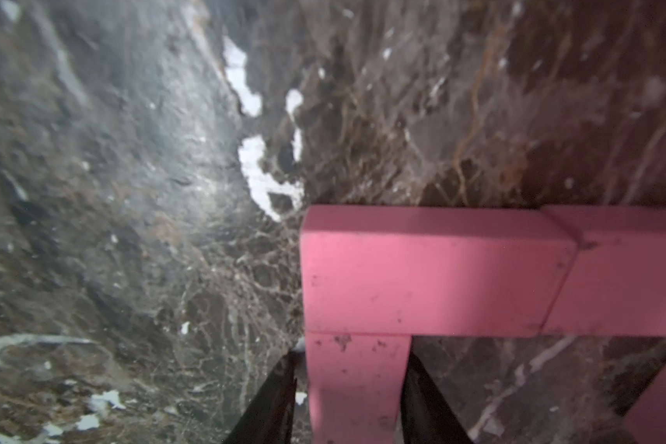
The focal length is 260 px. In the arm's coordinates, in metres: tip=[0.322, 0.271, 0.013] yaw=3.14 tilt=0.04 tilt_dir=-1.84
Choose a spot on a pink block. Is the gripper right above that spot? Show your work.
Pink block: at (359, 380)
Where the gripper would land: (347, 366)
Gap right in the image ≈ 0.003 m
Gap up in the image ≈ 0.012 m, ignoring height (the point only appears below the landing spot because of the viewpoint)
Image right, in the arm's axes = (cos(yaw), sin(yaw)) = (cos(3.14), sin(3.14)) = (-1.000, 0.002)
Image up, in the arm's axes = (-sin(yaw), cos(yaw)) = (-0.002, -1.000)
Move = gap right * image right + gap up * image up = 0.003 * (-1.000, 0.002) + 0.012 * (-0.002, -1.000) = (-0.003, -0.012) m
Goal = tip + move = (0.322, 0.271) + (-0.003, -0.012) = (0.319, 0.259) m
Length of the move = sqrt((-0.003)^2 + (-0.012)^2) = 0.012 m
Lined up (within 0.02 m)? 0.012 < 0.02, so yes
